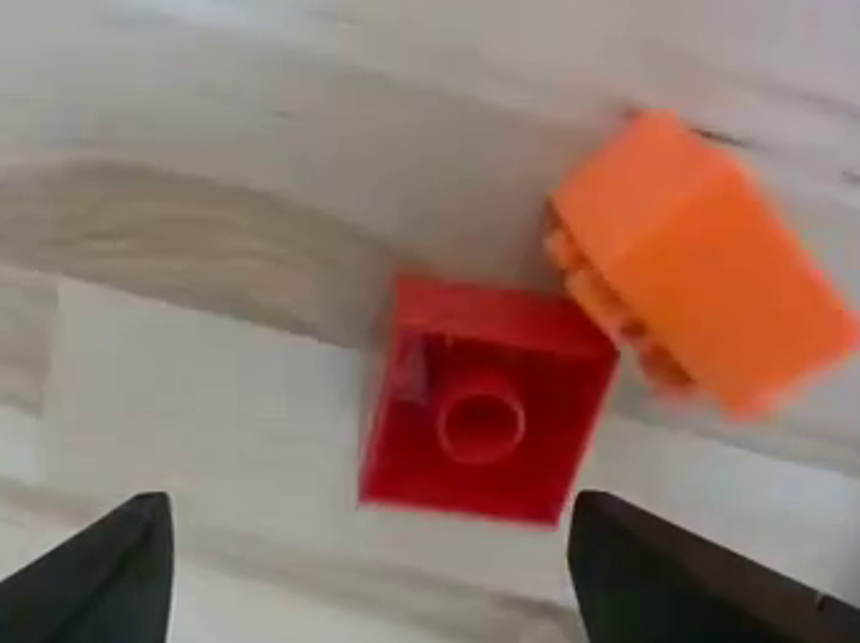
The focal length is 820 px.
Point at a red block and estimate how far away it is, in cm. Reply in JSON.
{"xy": [500, 359], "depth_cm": 12.1}
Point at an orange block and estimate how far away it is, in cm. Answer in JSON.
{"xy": [679, 258], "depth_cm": 10.1}
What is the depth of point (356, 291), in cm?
13.7
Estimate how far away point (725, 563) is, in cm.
8.3
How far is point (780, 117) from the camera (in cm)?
12.0
